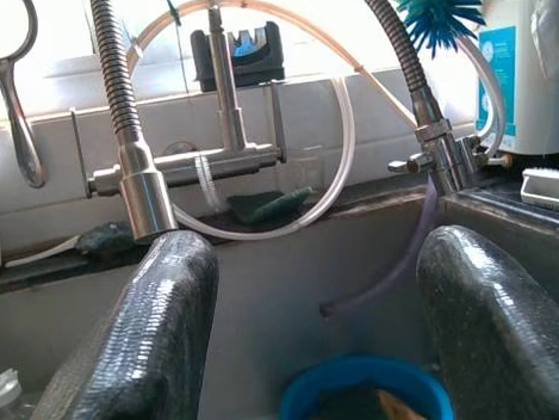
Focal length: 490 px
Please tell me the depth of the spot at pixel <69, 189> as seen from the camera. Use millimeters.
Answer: The depth is 466 mm.
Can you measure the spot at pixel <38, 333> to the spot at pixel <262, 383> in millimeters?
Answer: I get 223 mm.
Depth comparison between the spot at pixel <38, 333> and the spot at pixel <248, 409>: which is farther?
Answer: Looks like the spot at pixel <248, 409>.
